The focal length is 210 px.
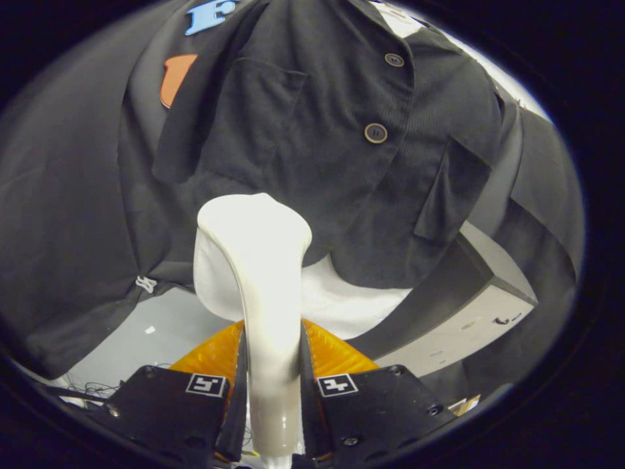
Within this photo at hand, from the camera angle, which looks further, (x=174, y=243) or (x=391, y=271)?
(x=174, y=243)

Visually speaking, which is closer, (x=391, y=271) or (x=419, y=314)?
(x=391, y=271)

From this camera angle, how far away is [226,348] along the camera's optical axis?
0.090 meters

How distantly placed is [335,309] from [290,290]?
186 mm

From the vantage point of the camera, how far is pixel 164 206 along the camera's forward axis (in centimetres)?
76.3

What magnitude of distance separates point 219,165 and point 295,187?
81 mm

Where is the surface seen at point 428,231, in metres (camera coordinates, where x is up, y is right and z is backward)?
(0.006, 0.145, -0.238)

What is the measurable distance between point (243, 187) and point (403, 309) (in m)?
0.331

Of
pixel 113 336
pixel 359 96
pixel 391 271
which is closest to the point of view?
pixel 359 96

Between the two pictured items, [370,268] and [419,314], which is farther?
[419,314]

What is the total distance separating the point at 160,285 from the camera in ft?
3.357

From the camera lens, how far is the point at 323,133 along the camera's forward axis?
0.175m

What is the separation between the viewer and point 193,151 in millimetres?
195

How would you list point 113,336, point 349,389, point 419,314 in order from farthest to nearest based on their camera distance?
1. point 113,336
2. point 419,314
3. point 349,389

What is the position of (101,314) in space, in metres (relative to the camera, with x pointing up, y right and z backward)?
(-0.497, -1.115, -0.635)

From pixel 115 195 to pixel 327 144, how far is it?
2.759ft

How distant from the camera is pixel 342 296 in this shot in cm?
27.6

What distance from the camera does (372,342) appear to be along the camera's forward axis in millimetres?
365

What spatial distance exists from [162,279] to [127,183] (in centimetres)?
74.2

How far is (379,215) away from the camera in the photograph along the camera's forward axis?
0.219 meters

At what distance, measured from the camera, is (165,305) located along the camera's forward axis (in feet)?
3.180

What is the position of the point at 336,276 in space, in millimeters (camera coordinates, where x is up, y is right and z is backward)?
(-59, 30, -258)

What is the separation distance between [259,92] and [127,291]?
1.324m
